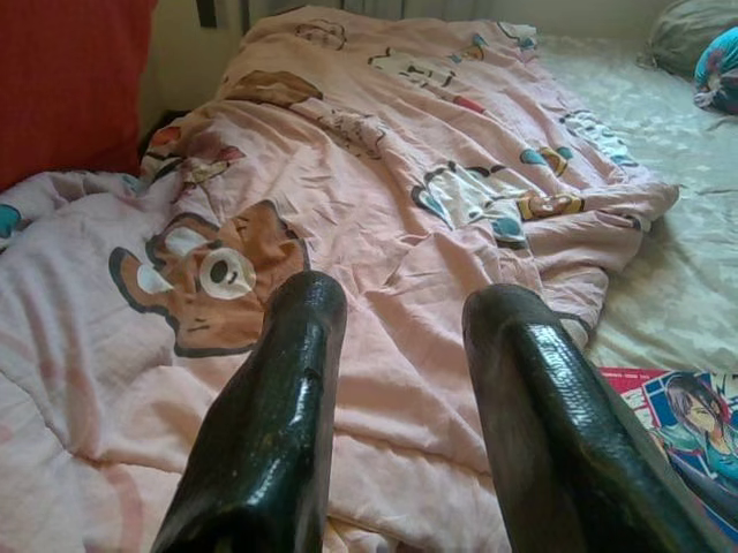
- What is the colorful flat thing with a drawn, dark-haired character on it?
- It looks like a comic book or magazine with an anime-style cover.
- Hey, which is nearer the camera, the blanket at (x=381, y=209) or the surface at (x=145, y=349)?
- It looks like the surface at (x=145, y=349) is nearer.
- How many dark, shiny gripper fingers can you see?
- There are two dark, shiny gripper fingers.
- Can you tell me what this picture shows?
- Two dark gripper fingers reach out over a bed with a rumpled pink blanket covered in cartoon animals, with a colorful illustrated book or magazine at the right and something red at the upper left.
